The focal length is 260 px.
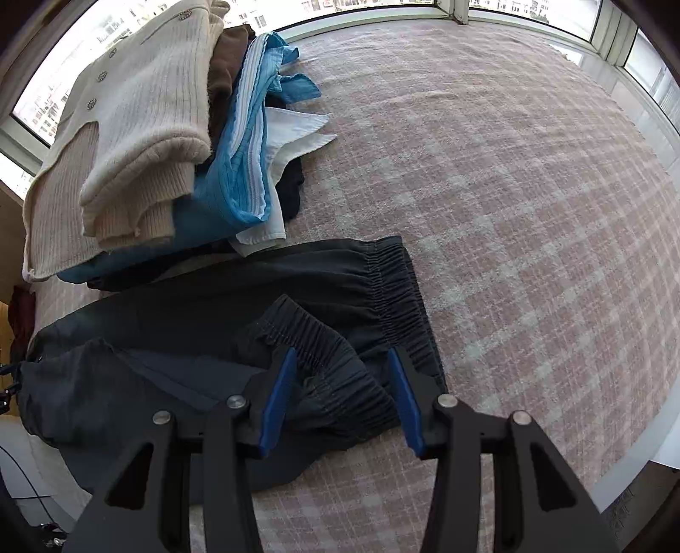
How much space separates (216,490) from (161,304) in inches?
7.95

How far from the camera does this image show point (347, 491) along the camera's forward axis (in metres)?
0.142

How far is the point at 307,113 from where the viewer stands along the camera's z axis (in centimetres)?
24.2

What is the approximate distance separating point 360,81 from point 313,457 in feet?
1.235

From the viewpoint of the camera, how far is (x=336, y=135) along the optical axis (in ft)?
0.722

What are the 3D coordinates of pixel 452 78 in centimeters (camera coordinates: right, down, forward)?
(13.8, -25.5, 22.7)

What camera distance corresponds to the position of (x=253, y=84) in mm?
152

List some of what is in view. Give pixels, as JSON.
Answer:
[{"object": "cream ribbed cardigan", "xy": [127, 141]}]

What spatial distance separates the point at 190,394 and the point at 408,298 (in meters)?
0.172

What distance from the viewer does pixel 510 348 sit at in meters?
0.149

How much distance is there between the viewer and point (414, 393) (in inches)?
3.22

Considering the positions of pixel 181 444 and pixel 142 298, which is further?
pixel 142 298

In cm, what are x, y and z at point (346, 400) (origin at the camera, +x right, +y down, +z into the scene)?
(0.3, 6.4, 13.4)

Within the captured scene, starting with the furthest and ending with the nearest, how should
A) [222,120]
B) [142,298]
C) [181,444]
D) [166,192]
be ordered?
[142,298] > [222,120] > [166,192] > [181,444]

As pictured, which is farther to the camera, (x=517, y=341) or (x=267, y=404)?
(x=517, y=341)

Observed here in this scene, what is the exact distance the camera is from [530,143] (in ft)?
0.612

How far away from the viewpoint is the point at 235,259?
19.6 centimetres

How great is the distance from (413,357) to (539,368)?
0.327ft
